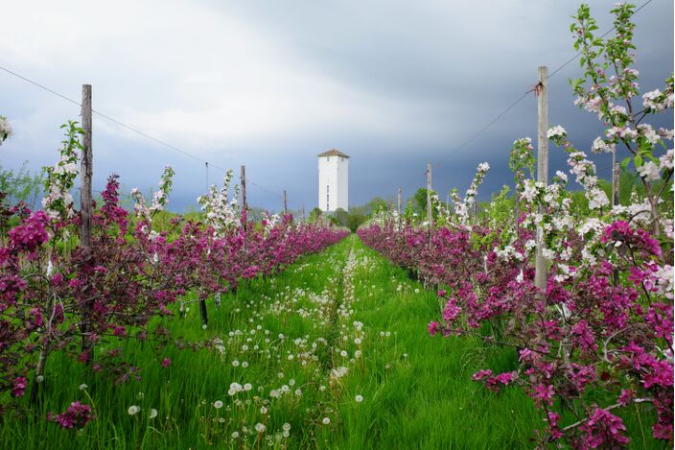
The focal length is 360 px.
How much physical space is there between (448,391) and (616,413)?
4.60 ft

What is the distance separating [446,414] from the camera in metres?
3.21

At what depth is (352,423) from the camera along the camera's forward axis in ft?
10.5

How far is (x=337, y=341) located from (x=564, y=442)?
3357 mm

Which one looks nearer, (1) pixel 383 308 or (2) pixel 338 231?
(1) pixel 383 308

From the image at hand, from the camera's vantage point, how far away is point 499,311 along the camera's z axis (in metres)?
3.88

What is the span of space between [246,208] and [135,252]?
594 centimetres

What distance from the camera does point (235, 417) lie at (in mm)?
3158

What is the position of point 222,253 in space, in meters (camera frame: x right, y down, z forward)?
(-2.11, 0.53, 6.69)

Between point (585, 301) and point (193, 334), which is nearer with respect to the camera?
point (585, 301)

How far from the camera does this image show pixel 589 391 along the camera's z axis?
357 centimetres

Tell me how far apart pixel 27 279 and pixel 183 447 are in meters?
2.14

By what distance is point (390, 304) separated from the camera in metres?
7.16

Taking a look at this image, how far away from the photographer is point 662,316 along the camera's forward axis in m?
2.43

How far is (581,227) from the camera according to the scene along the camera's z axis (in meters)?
2.81

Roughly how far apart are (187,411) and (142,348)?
123cm

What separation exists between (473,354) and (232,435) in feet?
10.2

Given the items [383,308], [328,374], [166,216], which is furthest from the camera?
[166,216]

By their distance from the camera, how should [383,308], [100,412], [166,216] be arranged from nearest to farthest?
[100,412], [383,308], [166,216]

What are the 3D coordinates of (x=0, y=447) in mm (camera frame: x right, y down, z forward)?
(-2239, 1478, 2412)

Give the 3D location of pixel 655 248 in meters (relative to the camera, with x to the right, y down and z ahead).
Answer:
(1.86, 0.13, 2.12)

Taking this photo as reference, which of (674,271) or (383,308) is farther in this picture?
(383,308)

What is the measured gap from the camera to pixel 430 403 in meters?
3.52
